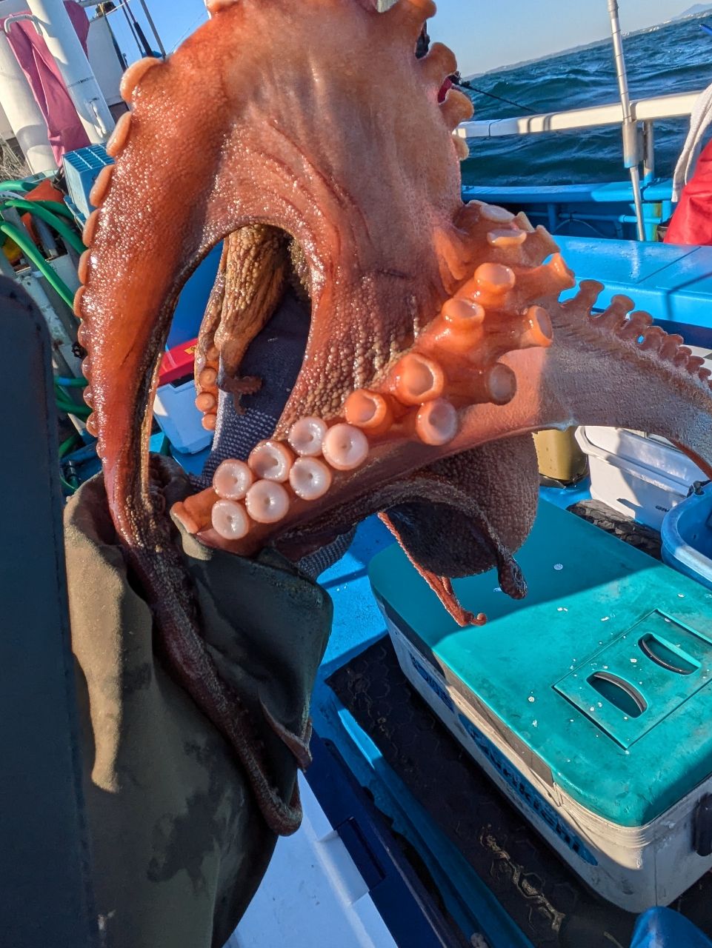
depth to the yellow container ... 1.80 meters
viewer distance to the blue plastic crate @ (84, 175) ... 1.97 meters
